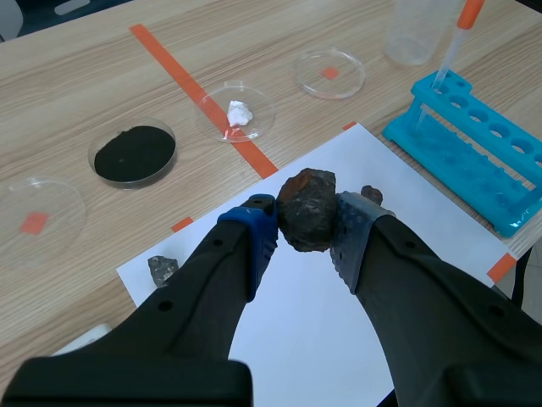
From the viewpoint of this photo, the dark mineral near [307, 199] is 13 cm away.
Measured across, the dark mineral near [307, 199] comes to 2 cm.
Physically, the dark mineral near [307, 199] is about 3 cm in length.
